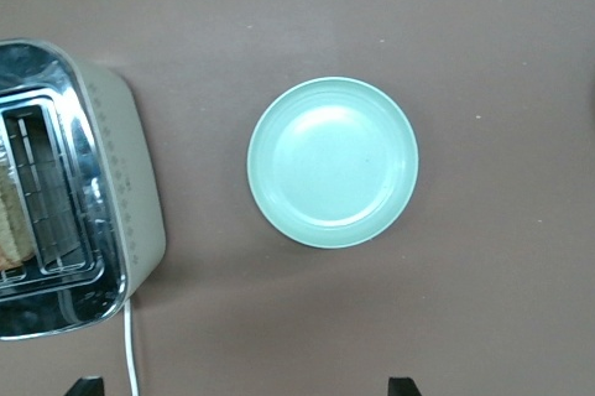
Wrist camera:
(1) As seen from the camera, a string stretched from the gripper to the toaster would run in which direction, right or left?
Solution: Left.
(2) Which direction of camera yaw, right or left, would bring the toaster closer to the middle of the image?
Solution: Left.
